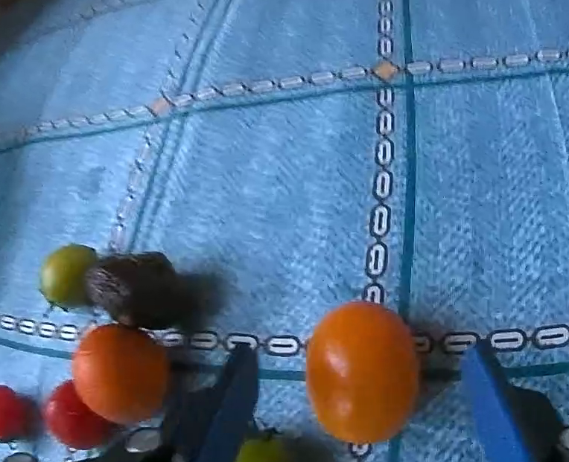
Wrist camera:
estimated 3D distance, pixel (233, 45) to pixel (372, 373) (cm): 20.6
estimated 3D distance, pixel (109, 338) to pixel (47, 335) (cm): 7.8
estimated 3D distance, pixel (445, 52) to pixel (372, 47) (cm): 3.8
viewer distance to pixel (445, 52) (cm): 20.2
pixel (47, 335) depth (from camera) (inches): 8.1
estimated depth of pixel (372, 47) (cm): 21.8
